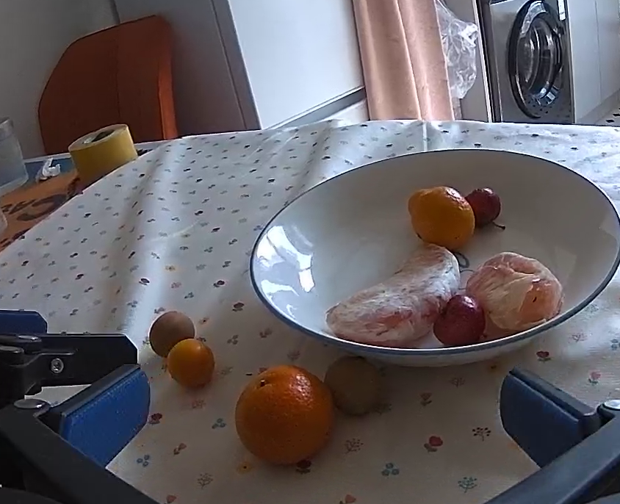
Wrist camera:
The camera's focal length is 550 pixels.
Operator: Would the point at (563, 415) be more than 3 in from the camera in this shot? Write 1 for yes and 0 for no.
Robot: 1
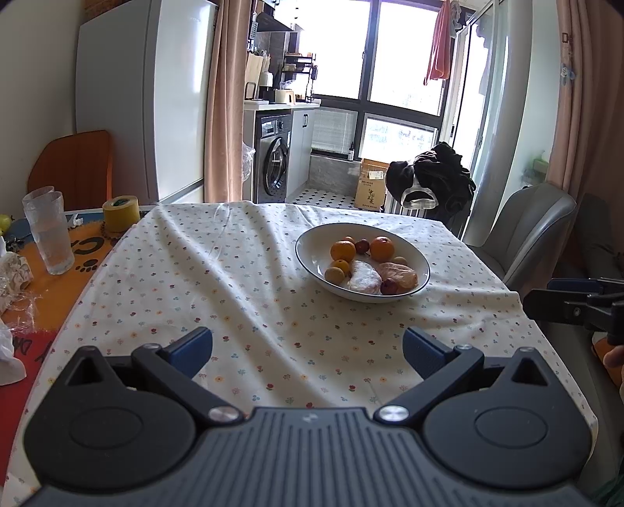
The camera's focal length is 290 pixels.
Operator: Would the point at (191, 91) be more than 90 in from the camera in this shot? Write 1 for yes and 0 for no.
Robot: 0
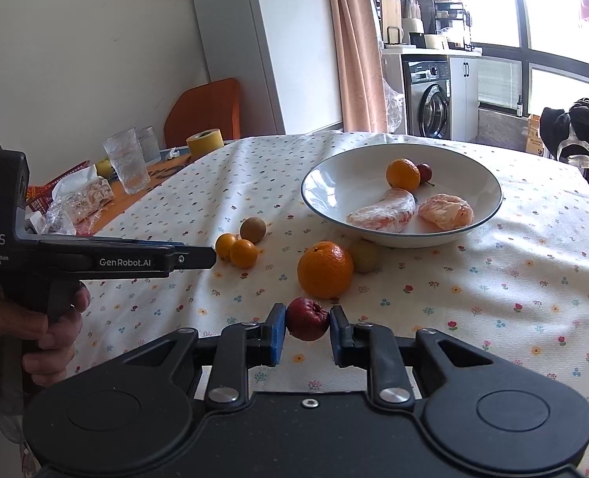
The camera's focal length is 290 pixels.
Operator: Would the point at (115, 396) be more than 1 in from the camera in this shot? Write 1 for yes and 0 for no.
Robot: 1
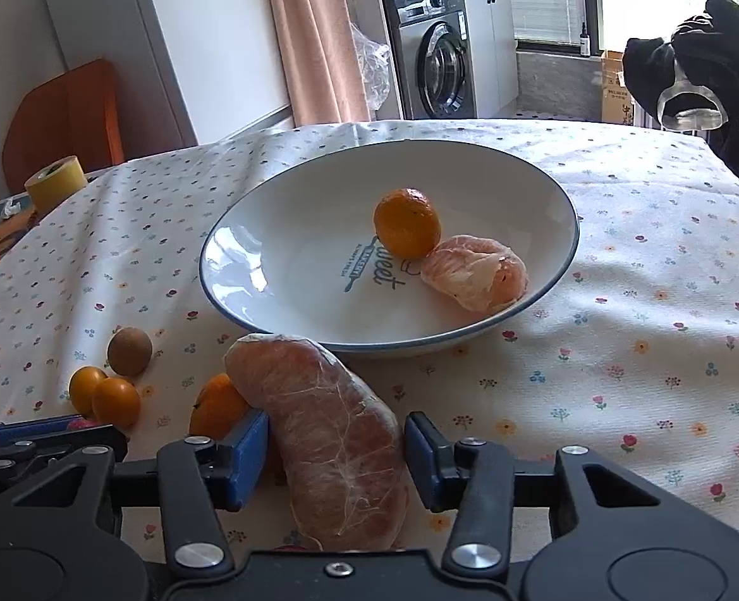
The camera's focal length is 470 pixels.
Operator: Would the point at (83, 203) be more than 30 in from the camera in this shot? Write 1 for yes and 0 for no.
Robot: 0
